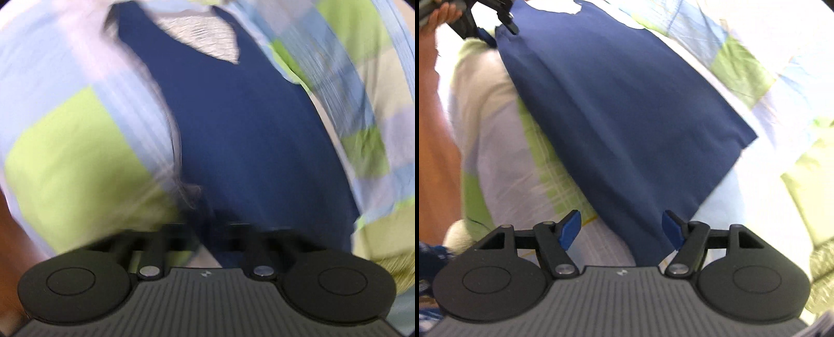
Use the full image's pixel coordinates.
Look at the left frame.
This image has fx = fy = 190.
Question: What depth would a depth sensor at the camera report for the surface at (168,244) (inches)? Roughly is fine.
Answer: ~3 inches.

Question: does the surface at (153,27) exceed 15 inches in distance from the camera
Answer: No.

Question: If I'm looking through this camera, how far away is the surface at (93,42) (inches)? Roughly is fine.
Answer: ~5 inches.

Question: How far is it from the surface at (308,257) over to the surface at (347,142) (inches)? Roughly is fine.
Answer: ~20 inches.

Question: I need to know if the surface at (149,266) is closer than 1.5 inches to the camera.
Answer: No.

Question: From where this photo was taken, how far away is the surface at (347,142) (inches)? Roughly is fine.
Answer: ~17 inches.

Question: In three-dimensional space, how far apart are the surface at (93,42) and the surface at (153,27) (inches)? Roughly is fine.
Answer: ~3 inches.

